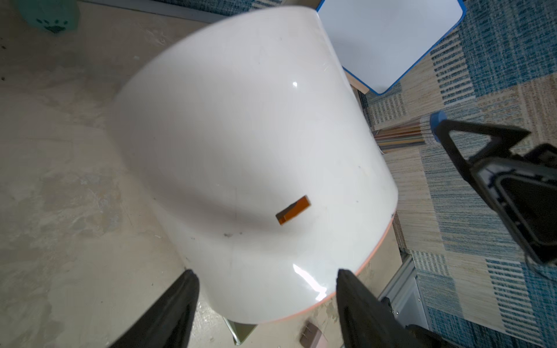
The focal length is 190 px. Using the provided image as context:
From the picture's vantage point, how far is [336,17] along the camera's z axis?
37.6 centimetres

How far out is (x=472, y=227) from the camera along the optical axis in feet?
1.788

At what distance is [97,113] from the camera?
0.261 meters

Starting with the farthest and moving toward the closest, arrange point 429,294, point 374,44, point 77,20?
point 429,294, point 374,44, point 77,20

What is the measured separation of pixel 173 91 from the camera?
9.9 cm

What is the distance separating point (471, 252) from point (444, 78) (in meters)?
0.468

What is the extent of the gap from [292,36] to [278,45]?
0.042 ft

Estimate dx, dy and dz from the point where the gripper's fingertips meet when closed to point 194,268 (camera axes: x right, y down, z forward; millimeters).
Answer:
(-50, 10, 32)

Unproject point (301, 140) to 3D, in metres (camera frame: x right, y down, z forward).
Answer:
(0.018, -0.016, 0.116)

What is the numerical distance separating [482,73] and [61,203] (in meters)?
0.837

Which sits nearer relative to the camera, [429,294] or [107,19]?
[107,19]

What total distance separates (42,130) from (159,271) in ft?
0.706

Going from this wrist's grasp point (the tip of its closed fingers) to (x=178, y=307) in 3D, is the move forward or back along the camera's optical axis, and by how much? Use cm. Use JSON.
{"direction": "back", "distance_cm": 2.0}

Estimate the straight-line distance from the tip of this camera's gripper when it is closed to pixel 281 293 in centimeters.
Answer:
3.0

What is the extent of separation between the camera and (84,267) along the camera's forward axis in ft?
0.765

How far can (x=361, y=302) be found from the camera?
7.4 centimetres

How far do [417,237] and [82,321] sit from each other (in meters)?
0.842

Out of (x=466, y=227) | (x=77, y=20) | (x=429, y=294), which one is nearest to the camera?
(x=77, y=20)

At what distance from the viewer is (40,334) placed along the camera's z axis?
0.207 metres

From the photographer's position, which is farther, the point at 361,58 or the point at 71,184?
the point at 361,58

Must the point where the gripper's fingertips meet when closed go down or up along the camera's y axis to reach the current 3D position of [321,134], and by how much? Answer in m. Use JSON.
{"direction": "up", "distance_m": 0.071}

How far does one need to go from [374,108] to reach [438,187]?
0.996 ft

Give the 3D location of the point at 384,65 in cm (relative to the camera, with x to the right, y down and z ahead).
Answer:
(27.6, -23.6, 47.0)

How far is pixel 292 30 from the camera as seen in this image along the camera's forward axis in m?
0.115

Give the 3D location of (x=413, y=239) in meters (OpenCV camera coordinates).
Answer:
(0.494, 0.227, 0.671)

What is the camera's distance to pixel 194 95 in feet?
0.329
